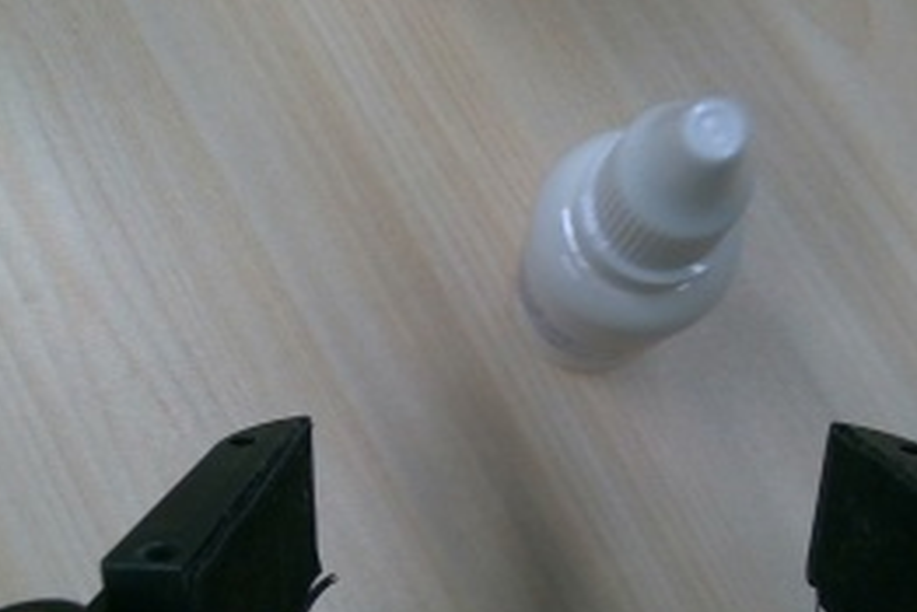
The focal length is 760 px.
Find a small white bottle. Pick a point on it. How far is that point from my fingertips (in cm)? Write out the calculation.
Where the fingertips would meet: pixel (548, 467), depth ≈ 11.2 cm
Small white bottle: pixel (635, 232), depth ≈ 8.9 cm
Forward = object depth - fingertip depth = 8.9 - 11.2 = -2.3 cm
Right of the fingertips ≈ 0.8 cm
Down from the fingertips ≈ -2.9 cm
Total distance = sqrt(forward^2 + right^2 + down^2) = sqrt((-2.3)^2 + 0.8^2 + (-2.9)^2) = 3.8 cm
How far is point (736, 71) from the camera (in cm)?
16.1
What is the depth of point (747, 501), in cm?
15.7
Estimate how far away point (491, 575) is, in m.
0.153
